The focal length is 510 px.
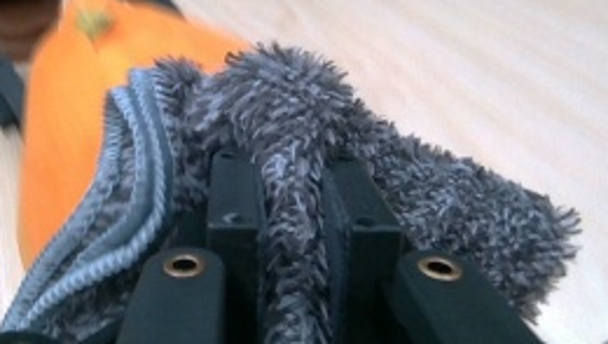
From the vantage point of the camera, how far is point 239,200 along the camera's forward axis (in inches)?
3.08

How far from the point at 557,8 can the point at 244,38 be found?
210 mm

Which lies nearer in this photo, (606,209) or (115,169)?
(115,169)

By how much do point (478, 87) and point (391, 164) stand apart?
0.220 m

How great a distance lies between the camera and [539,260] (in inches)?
3.91

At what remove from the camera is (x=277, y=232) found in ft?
0.274

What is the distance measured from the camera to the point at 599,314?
20.3cm

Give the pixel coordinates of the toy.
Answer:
[73, 87]

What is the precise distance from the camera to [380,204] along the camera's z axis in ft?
0.265

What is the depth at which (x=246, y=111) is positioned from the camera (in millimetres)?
94

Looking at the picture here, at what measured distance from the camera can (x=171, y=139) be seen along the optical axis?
0.090m

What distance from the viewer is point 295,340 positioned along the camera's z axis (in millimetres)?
80

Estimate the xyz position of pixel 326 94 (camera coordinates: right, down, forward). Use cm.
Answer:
(0.4, -1.5, 9.8)

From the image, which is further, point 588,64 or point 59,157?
point 588,64

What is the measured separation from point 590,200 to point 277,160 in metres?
0.199

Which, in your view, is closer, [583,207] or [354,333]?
[354,333]

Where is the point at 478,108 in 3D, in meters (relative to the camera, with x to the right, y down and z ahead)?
(0.092, -0.034, 0.287)
